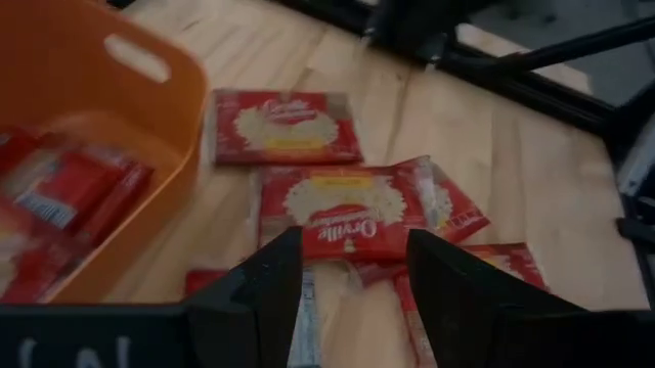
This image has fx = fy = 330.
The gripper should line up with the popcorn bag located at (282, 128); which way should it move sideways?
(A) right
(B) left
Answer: B
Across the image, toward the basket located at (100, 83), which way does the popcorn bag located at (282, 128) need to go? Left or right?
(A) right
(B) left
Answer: B
